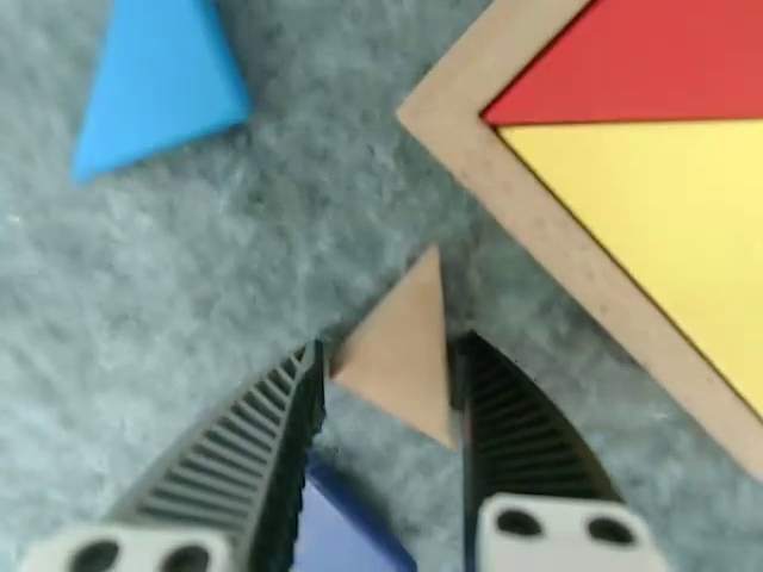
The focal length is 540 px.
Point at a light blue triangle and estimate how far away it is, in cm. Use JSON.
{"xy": [161, 76], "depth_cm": 8.8}
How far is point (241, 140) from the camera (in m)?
0.10
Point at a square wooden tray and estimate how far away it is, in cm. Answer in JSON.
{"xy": [535, 227], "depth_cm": 10.2}
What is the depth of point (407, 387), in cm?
11.8
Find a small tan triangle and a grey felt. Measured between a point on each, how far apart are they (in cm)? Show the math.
Small tan triangle: pixel (398, 362), depth ≈ 11.6 cm
Grey felt: pixel (178, 297), depth ≈ 11.5 cm
Offset across the image ≈ 4.9 cm
Depth offset = 11.6 - 11.5 = 0.1 cm
Distance = √(offset across the image² + depth offset²) = √(4.9² + 0.1²) = 4.9 cm
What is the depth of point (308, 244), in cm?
11.1
